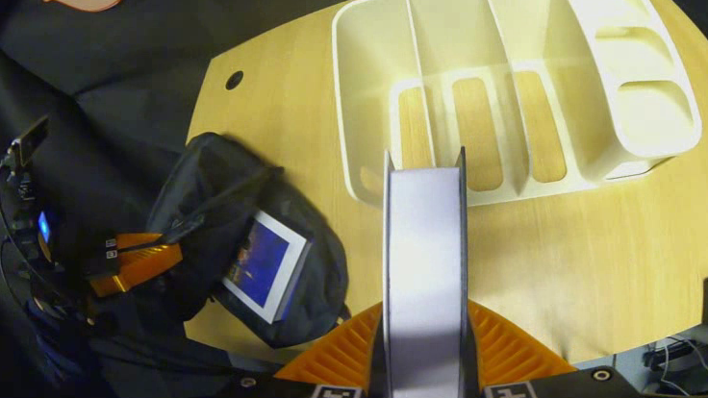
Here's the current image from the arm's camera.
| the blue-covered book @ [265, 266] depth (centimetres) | 43 |
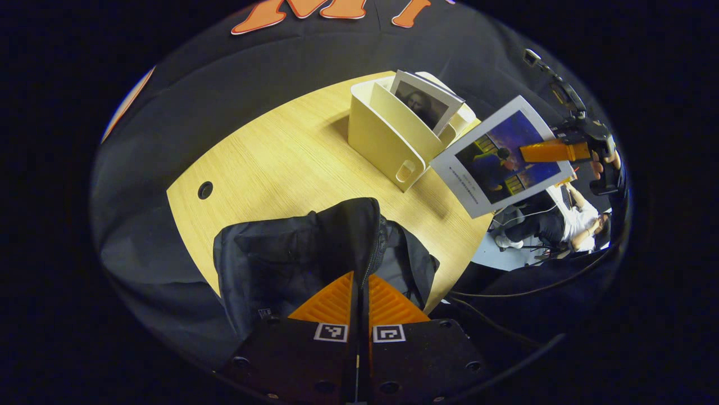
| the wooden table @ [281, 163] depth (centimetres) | 43 |
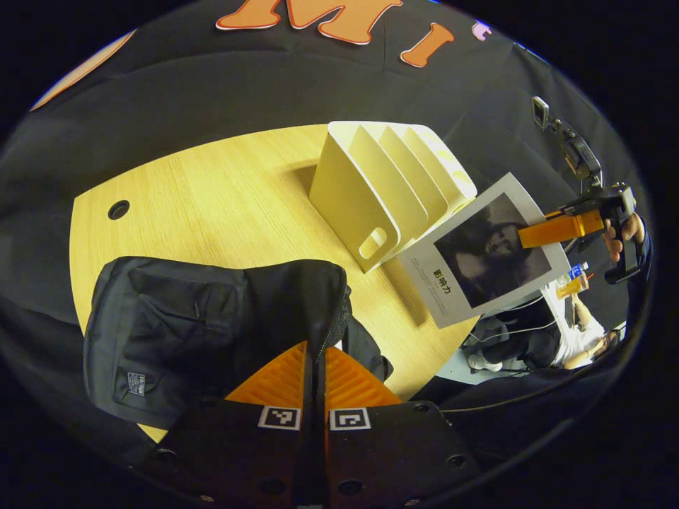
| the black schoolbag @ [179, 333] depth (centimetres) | 25 |
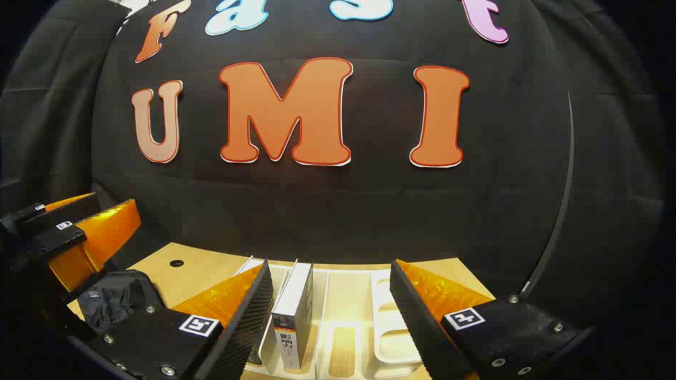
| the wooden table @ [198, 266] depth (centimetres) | 64 |
